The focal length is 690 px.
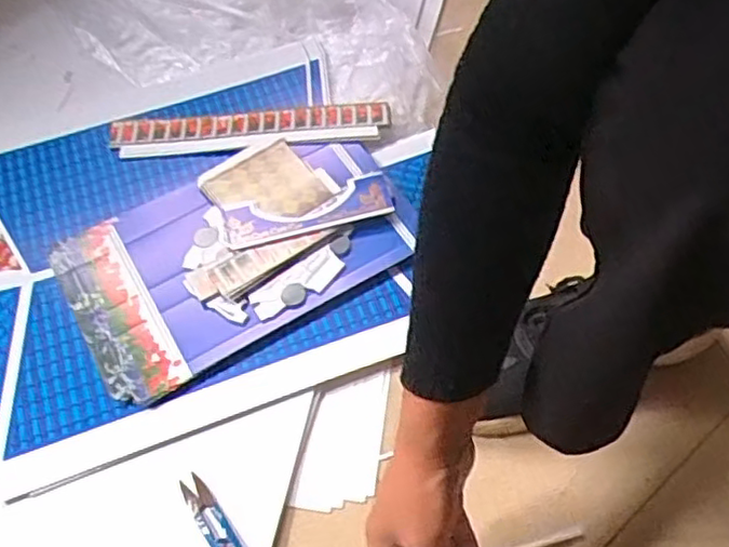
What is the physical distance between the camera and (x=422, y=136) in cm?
76.4

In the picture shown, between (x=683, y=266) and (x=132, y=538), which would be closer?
(x=683, y=266)

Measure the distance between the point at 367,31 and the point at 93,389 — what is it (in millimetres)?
493

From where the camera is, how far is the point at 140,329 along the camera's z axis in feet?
2.101

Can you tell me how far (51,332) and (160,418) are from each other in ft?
0.486

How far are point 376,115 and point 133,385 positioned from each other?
0.373 meters

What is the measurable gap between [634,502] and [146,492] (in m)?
0.400

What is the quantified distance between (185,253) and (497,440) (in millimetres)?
348

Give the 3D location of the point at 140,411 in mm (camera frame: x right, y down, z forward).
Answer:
(-194, 120, 606)

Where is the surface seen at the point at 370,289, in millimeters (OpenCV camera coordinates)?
(6, 15, 657)

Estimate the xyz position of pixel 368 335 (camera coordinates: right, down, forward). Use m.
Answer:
(0.004, 0.057, 0.635)

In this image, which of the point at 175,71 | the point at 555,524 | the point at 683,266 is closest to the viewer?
the point at 683,266

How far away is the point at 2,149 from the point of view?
0.777m

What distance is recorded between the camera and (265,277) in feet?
2.143

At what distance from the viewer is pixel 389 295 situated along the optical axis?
0.656 m

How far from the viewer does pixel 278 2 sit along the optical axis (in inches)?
33.06

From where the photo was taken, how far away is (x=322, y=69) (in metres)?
0.810

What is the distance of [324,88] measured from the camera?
2.597ft

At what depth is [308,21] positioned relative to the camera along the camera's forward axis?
2.755 ft

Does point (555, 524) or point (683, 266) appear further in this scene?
point (555, 524)

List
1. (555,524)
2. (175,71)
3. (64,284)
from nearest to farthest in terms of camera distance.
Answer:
(555,524) < (64,284) < (175,71)

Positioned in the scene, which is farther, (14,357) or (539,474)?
(14,357)

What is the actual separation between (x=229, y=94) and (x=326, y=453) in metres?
0.425
